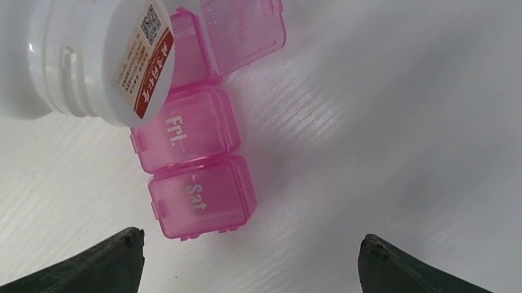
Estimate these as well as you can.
If I flick the white bottle at pixel column 40, row 38 sideways toward whichever left-or-right border of the image is farthest, does it go right or left?
a. left
b. right
Answer:
b. right
To get the white bottle at pixel column 40, row 38 out of the picture by the shortest sideways route, do I slide it right or left?
a. right
b. left
Answer:
b. left
